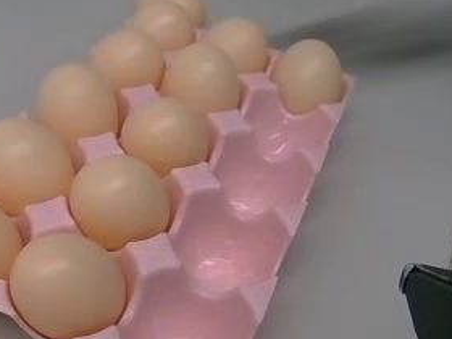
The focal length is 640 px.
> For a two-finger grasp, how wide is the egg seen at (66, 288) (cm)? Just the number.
4.0
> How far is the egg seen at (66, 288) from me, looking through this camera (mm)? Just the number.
212
